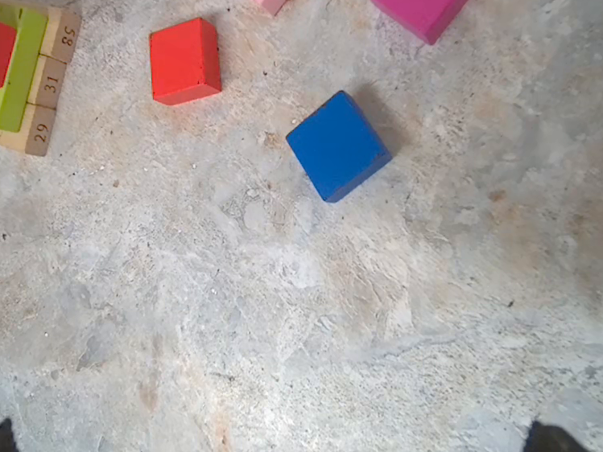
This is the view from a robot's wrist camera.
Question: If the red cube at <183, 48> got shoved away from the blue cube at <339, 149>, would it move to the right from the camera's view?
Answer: no

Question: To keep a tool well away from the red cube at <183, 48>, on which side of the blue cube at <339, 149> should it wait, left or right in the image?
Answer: right

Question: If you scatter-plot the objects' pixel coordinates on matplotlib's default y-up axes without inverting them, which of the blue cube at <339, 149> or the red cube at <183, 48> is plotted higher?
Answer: the blue cube

